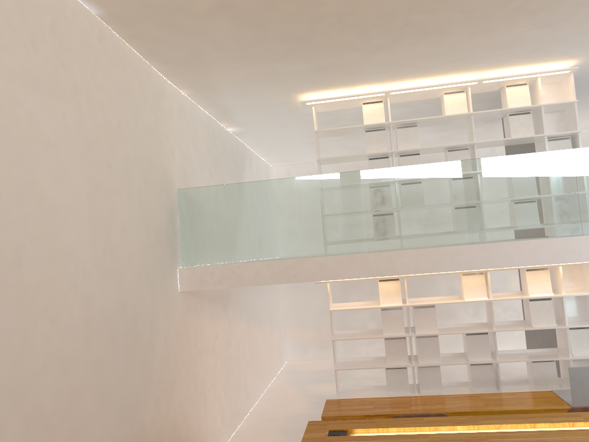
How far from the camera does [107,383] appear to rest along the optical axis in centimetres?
342

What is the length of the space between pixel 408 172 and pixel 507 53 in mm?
1646

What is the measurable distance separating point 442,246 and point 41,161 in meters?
3.29

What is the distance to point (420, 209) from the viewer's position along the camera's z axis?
15.2ft

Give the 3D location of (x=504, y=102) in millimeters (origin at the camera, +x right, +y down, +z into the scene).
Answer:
(2393, -1345, 5806)

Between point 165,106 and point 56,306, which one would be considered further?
point 165,106

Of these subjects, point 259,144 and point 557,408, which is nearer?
point 557,408

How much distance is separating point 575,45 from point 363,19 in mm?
2315

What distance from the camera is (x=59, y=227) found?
3.05 meters

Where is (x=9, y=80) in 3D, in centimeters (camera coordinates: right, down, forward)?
(-152, -75, 272)

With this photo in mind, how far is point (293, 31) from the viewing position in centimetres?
423

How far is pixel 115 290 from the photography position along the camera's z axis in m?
3.64

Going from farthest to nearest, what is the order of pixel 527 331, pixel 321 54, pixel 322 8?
pixel 527 331 > pixel 321 54 > pixel 322 8

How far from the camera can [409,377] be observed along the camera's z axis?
8058 millimetres

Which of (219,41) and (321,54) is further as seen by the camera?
(321,54)

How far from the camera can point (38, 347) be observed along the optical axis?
9.08 ft

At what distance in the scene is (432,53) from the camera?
16.0 ft

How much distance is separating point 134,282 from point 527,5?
380 cm

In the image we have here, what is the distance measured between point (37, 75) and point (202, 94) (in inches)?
105

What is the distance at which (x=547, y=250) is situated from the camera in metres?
4.36

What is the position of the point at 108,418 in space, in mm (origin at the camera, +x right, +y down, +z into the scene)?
(-1238, 1318, 3403)

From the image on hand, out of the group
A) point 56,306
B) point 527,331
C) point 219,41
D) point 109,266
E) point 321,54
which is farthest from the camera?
point 527,331

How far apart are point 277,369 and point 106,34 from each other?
6687mm
